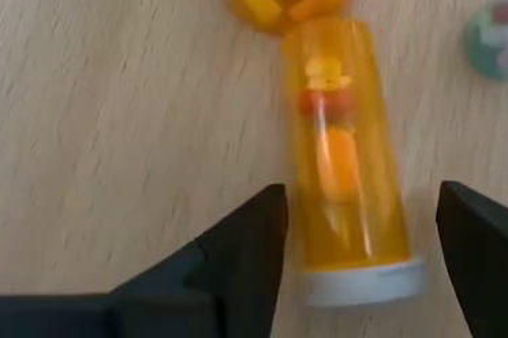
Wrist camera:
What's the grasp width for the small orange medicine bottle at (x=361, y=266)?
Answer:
2.3 centimetres
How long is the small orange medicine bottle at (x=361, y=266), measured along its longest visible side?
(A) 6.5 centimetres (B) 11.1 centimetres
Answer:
(A)
